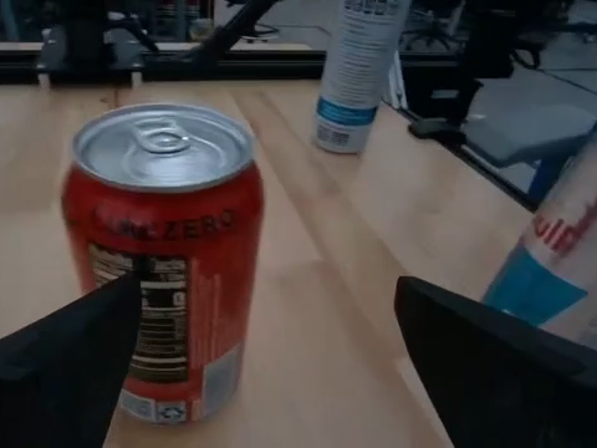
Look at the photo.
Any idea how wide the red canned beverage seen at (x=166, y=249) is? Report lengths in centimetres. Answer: About 5.5 cm across.
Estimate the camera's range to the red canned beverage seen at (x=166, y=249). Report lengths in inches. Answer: 4.2 in.
